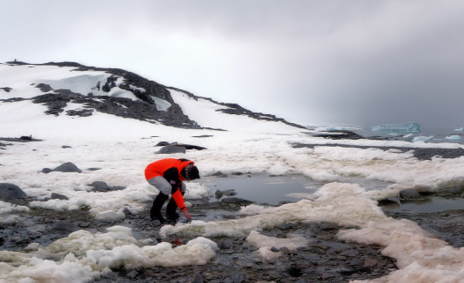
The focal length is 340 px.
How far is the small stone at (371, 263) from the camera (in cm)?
540.2
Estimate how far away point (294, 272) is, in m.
5.164
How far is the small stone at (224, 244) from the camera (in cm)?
636.3
